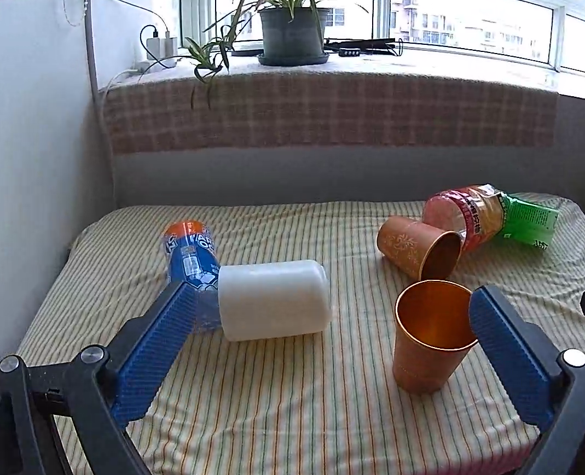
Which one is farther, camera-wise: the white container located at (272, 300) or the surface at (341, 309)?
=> the surface at (341, 309)
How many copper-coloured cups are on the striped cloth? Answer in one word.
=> Two
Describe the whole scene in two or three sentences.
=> Several containers sit on a striped cloth, including copper-coloured cups, a plain white cylinder and a few items with colourful labels or wrapping. Behind them is a windowsill with a potted plant, below windows that look out on buildings. Dark gripper fingers with blue pads reach in from the left and right edges.
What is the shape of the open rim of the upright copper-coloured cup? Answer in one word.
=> Round
